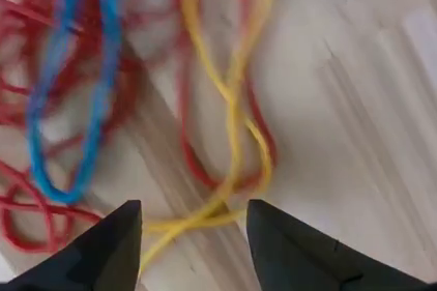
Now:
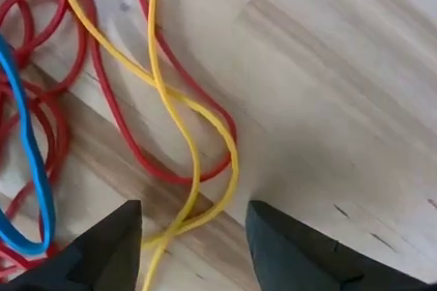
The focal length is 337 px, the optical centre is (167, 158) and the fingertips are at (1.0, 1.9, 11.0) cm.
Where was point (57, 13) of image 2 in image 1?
[168, 3]
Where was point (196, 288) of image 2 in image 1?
[185, 278]
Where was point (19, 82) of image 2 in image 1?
[113, 49]
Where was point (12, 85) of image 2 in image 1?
[106, 49]
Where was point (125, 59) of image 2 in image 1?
[210, 66]
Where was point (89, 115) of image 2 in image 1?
[155, 98]
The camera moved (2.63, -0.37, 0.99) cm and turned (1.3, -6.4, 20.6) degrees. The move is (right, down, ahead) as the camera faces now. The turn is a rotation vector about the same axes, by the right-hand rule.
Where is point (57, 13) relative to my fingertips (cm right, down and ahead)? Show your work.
Match in image 1: (168, 3)
Lens distortion: small
Corrected for the turn = (168, 3) rotated by (-1.3, 6.4, -20.6) degrees = (152, 15)
Parallax in x = 152 − 57 = 95 px
Pixels from centre = 152 − 167 = -15 px
Depth = (focal length × move right − pixels from centre × move ahead) / parallax = (337 × 2.63 − (-15) × 0.99) / 95 = (886.31 − (-14.85)) / 95 = 901.16 / 95 = 9.5 cm
Right of the camera = (x − centre x) × depth / focal length = (57 − 167) × 9.5 / 337 = -3.1 cm
Down from the camera = (y − centre y) × depth / focal length = (13 − 158) × 9.5 / 337 = -4.1 cm
Offset = (right, down, depth) − fingertips = (-3.1, -4.1, 9.5) − (1.0, 1.9, 11.0) = (-4.1, -6.0, -1.5) cm
Would the fingertips close on that exact spot? no
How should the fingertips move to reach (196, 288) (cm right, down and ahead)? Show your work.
Match in image 1: (185, 278)
Lens distortion: small
Corrected for the turn = (185, 278) rotated by (-1.3, 6.4, -20.6) degrees = (267, 268)
Parallax in x = 267 − 196 = 71 px
Pixels from centre = 267 − 167 = 100 px
Depth = (focal length × move right − pixels from centre × move ahead) / parallax = (337 × 2.63 − 100 × 0.99) / 71 = (886.31 − 99) / 71 = 787.31 / 71 = 11.1 cm
Right of the camera = (x − centre x) × depth / focal length = (196 − 167) × 11.1 / 337 = 1.0 cm
Down from the camera = (y − centre y) × depth / focal length = (288 − 158) × 11.1 / 337 = 4.3 cm
Offset = (right, down, depth) − fingertips = (1.0, 4.3, 11.1) − (1.0, 1.9, 11.0) = (0.0, 2.4, 0.1) cm
Would the fingertips close on that exact spot? no
